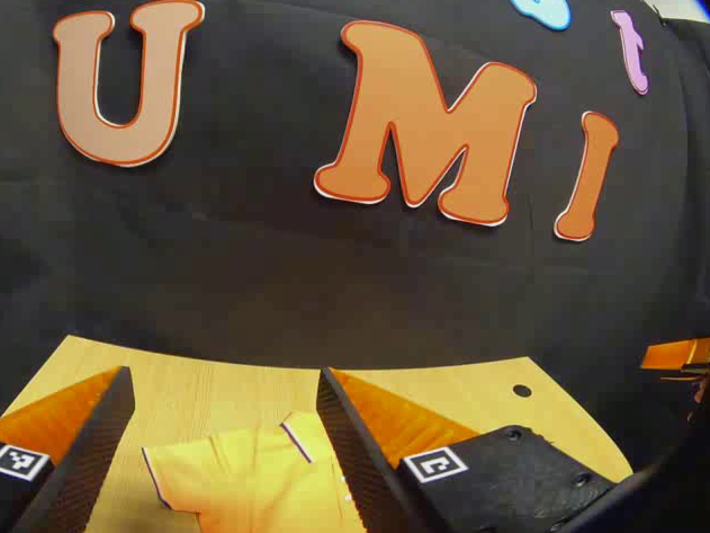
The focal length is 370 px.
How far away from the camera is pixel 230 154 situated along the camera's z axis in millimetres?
441

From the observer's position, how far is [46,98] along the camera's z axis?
32.1 centimetres

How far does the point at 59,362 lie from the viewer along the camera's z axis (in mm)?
393

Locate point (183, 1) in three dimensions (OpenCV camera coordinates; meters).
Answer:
(-0.189, -0.394, 0.309)

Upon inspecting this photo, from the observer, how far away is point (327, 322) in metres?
0.612

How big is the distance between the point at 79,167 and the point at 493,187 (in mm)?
632

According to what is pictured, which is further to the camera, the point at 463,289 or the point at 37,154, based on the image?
the point at 463,289

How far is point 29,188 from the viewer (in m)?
0.373

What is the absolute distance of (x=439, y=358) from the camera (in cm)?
69.9

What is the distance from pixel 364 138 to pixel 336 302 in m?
0.296

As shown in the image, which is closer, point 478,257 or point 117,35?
point 117,35

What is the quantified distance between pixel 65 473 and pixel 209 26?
510 mm

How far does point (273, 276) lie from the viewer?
0.549 m

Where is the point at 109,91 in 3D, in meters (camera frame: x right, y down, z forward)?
(-0.325, -0.278, 0.357)

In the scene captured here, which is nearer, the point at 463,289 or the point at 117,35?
the point at 117,35

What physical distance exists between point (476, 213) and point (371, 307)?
241 mm

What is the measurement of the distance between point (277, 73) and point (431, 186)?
0.272 metres

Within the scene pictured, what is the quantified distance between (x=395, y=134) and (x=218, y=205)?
0.896 ft

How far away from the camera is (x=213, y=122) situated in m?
0.412

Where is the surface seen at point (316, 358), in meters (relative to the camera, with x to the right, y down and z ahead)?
(-0.062, 0.196, 0.656)

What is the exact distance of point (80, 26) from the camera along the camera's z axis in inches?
11.23
